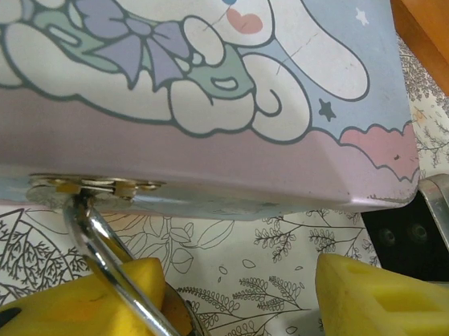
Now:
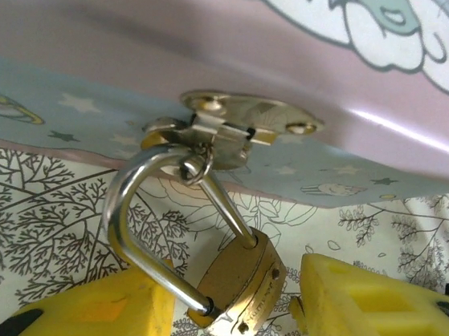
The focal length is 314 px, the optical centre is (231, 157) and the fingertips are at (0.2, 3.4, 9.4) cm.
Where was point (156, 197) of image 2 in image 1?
[59, 233]
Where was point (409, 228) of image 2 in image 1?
[327, 240]
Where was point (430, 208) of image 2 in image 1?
[350, 219]
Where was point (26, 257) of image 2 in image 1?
out of view
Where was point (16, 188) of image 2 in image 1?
out of view
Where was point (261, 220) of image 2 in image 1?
[173, 246]
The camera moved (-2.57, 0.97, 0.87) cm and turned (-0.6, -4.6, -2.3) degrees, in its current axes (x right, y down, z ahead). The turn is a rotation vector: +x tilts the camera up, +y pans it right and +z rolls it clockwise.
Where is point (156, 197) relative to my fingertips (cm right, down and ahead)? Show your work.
Match in image 1: (59, 233)
Lens distortion: small
With the camera's turn undone = (59, 233) rotated by (0.6, 4.6, 2.3) degrees = (88, 220)
Shift in x = 88 - 156 = -68 px
Pixels from centre = 88 - 231 = -143 px
Depth = (focal length × move right - pixels from centre × move ahead) / shift = (314 × (-2.57) - (-143) × 0.87) / (-68) = (-806.98 - (-124.41)) / (-68) = -682.57 / (-68) = 10.0 cm
Right of the camera = (x - centre x) × depth / focal length = (156 - 231) × 10.0 / 314 = -2.4 cm
Down from the camera = (y - centre y) × depth / focal length = (197 - 157) × 10.0 / 314 = 1.3 cm
Offset = (right, down, depth) - fingertips = (-2.4, 1.3, 10.0) - (0.2, 3.4, 9.4) = (-2.6, -2.1, 0.6) cm
Is that point where the fingertips would close? maybe
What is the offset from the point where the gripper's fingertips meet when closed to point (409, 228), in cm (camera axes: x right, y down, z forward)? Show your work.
Match in image 1: (327, 240)
Lens distortion: small
With the camera's turn undone = (327, 240) rotated by (0.6, 4.6, 2.3) degrees = (352, 243)
Shift in x = 352 - 409 = -57 px
Pixels from centre = 352 - 231 = 121 px
Depth = (focal length × move right - pixels from centre × move ahead) / shift = (314 × (-2.57) - 121 × 0.87) / (-57) = (-806.98 - 105.27) / (-57) = -912.25 / (-57) = 16.0 cm
Right of the camera = (x - centre x) × depth / focal length = (409 - 231) × 16.0 / 314 = 9.1 cm
Down from the camera = (y - centre y) × depth / focal length = (228 - 157) × 16.0 / 314 = 3.6 cm
Offset = (right, down, depth) - fingertips = (9.1, 3.6, 16.0) - (0.2, 3.4, 9.4) = (8.9, 0.2, 6.6) cm
Is that point where the fingertips would close? no
